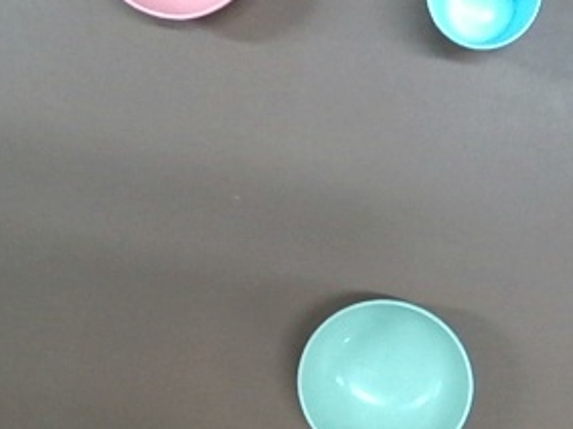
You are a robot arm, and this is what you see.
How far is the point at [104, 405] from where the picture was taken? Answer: The depth is 69.7 cm.
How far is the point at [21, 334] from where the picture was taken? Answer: The depth is 70.4 cm.
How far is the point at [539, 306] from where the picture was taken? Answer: The depth is 61.1 cm.
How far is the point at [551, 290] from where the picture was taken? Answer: The depth is 60.8 cm.
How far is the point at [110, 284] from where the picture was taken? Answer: The depth is 68.2 cm.
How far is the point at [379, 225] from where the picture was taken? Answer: The depth is 63.0 cm.
